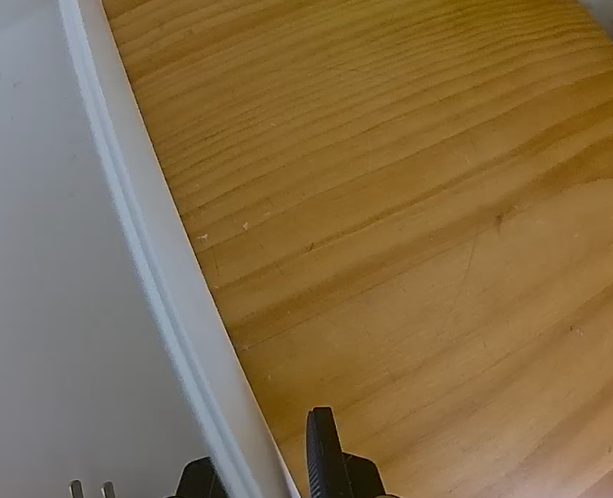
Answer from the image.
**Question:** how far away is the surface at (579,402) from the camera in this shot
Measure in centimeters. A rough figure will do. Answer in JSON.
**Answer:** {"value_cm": 16}

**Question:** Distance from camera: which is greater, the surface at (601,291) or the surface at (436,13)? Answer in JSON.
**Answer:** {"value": "surface at (436,13)"}

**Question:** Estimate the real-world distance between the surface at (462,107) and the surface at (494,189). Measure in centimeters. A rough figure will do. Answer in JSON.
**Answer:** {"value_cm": 4}

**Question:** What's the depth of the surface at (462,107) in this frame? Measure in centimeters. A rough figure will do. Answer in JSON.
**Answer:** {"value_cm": 20}

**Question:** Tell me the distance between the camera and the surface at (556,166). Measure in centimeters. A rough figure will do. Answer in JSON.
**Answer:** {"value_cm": 19}

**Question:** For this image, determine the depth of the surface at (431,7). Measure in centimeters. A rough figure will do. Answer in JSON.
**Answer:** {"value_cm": 21}

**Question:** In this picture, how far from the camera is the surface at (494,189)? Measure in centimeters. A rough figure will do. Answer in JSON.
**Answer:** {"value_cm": 19}

